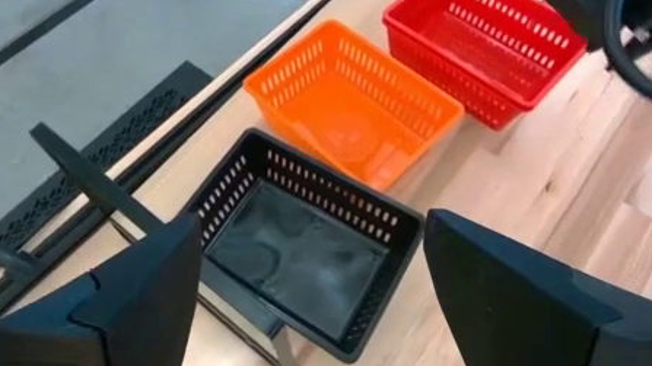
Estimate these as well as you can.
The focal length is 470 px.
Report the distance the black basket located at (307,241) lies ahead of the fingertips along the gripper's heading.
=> 10 in
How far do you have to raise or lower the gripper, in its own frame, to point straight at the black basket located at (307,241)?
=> 6 in down
